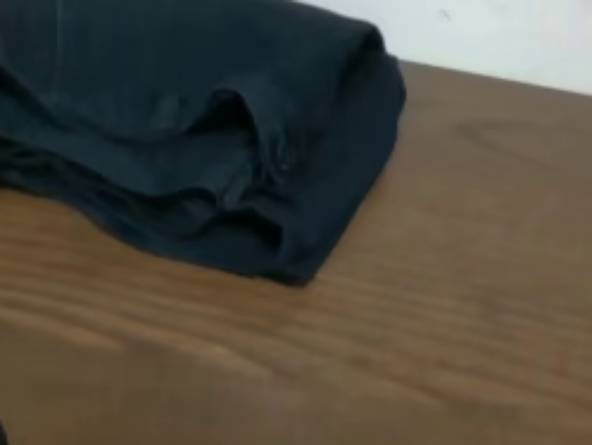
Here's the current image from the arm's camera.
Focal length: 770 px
### Next, the distance between the surface at 89,108 and the surface at 227,336. Answer in a sentence.
The distance is about 14.2 cm.

### Next, the distance between the surface at 567,431 and the surface at 402,284. Answer in a sentence.
The distance is about 10.6 cm.

### Next, the distance between the surface at 552,158 and the surface at 241,212. Answer in a sentence.
The distance is about 24.3 cm.

### Tell me the distance from the viewpoint to the surface at 552,158. Tell me briefly.
Around 51.2 cm.

### Looking at this photo, what's the depth of the surface at 70,96? Tell me briefly.
Approximately 40.6 cm.

### What's the range from the camera to the surface at 241,212? Tell me briefly.
Estimated at 38.2 cm.

